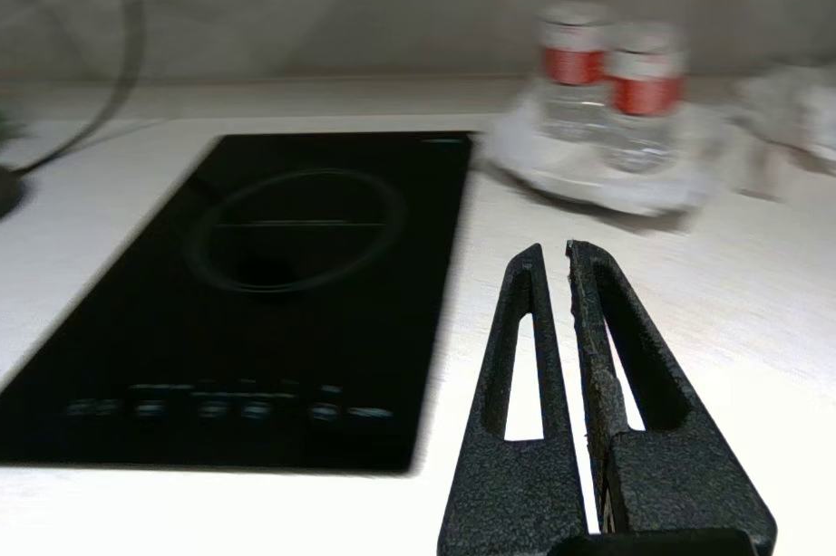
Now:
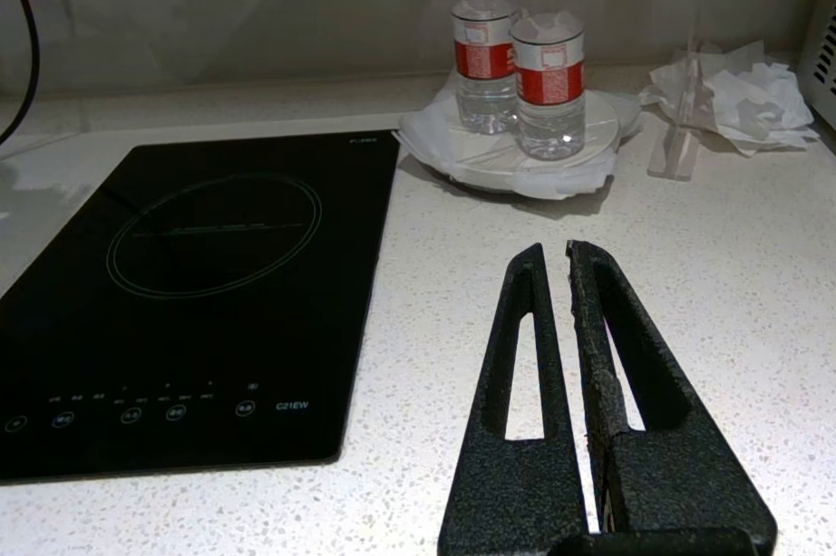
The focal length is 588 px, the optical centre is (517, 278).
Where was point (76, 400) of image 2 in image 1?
[159, 389]
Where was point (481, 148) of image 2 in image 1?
[563, 156]
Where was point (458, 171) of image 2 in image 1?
[538, 178]
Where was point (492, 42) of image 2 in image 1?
[582, 47]
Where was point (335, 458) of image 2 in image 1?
[407, 469]
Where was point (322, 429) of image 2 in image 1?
[396, 439]
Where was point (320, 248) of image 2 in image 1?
[396, 250]
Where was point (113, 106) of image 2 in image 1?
[200, 94]
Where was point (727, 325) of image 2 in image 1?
[821, 361]
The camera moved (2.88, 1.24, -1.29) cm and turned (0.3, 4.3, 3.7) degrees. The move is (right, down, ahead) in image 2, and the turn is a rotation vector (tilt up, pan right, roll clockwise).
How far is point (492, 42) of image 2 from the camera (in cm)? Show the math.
Same point in image 1: (582, 47)
Lens distortion: small
Without the rotation = (582, 47) rotated by (-0.3, -4.3, -3.7) degrees = (523, 49)
Parallax in x = 523 - 492 = 31 px
Pixels from centre = 523 - 517 = 6 px
Depth = (focal length * move right - pixels from centre * move ahead) / parallax = (588 * 2.88 - 6 * (-1.29)) / 31 = (1693.44 - (-7.74)) / 31 = 1701.18 / 31 = 54.9 cm
